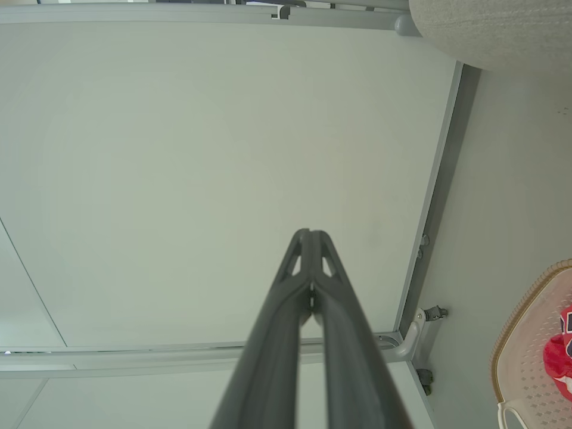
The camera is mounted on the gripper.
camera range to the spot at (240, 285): 922 millimetres
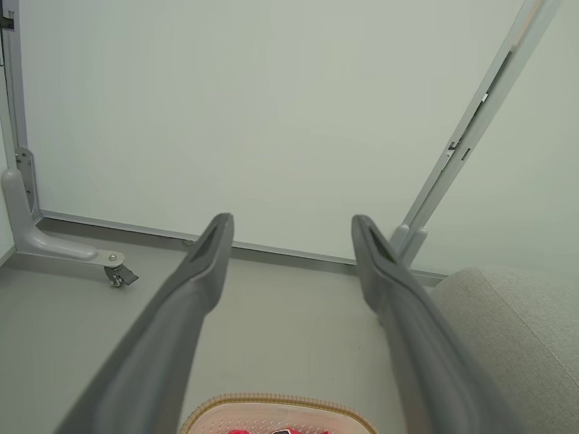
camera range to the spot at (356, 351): 731 millimetres
